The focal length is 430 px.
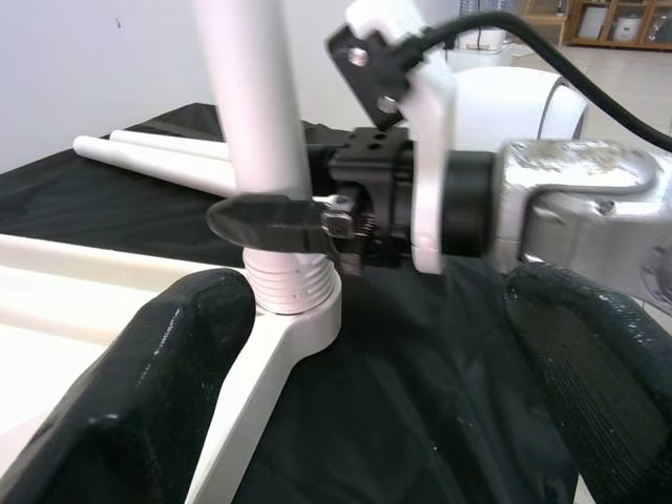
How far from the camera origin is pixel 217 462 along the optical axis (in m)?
0.171

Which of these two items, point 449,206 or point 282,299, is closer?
point 449,206

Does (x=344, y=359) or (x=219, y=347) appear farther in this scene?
(x=344, y=359)

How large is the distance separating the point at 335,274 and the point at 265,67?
115 millimetres

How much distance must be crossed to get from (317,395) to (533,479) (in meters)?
0.105

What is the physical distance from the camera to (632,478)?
63 millimetres

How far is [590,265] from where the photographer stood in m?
0.159

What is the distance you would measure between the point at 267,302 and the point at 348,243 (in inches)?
2.72

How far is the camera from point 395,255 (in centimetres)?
18.6

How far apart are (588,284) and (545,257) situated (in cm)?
8.9

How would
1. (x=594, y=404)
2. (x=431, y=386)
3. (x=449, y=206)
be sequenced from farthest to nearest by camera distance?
(x=431, y=386)
(x=449, y=206)
(x=594, y=404)

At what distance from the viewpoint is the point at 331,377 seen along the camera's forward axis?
231 millimetres

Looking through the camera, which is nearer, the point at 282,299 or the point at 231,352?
the point at 231,352

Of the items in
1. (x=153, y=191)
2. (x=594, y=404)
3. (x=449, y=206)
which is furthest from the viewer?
(x=153, y=191)

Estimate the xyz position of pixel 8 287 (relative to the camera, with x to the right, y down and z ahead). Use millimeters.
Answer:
(-206, 22, 265)

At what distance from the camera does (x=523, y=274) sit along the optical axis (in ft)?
0.306

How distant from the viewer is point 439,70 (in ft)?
0.504

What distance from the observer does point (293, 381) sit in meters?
0.231

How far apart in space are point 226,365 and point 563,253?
13.0 cm

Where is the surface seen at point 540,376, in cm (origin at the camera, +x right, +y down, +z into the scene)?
(4.1, 2.5, 8.6)

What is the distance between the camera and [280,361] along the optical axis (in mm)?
216

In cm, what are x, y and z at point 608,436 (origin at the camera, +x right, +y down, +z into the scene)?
(4.2, 2.9, 6.6)

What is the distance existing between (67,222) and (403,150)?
0.335m
